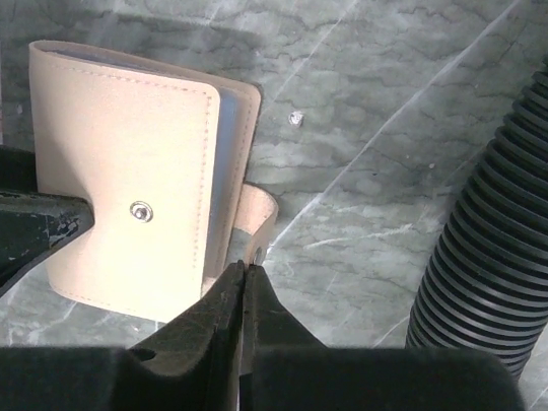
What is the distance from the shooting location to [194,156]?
0.484 feet

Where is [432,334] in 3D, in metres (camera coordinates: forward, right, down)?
(0.176, 0.063, 0.052)

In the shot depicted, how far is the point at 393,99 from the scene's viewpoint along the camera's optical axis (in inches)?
6.46

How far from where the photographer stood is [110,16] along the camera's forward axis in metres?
0.16

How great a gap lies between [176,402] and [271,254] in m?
0.15

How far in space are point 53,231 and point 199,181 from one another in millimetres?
56

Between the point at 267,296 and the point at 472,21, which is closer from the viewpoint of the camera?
the point at 267,296

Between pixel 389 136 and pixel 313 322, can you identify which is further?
pixel 313 322

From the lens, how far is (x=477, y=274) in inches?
6.19

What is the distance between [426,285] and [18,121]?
17.8 cm

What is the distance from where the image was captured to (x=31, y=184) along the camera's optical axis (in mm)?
170

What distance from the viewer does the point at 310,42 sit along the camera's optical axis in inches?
6.15

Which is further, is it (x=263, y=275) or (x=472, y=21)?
(x=472, y=21)

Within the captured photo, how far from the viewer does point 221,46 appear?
15.9 centimetres

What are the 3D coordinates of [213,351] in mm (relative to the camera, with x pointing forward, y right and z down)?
(76, -11, 26)

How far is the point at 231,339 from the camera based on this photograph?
0.08 m

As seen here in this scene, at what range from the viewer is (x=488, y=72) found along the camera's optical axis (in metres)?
0.16

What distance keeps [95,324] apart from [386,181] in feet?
0.55

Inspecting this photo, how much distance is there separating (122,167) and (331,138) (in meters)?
0.08

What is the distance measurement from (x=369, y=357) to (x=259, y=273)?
99 mm

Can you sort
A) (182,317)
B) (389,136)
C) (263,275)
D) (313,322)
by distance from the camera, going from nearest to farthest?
(182,317) → (263,275) → (389,136) → (313,322)

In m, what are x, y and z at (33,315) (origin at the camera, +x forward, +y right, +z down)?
(0.231, -0.129, 0.059)

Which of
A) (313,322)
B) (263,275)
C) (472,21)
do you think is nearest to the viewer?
(263,275)
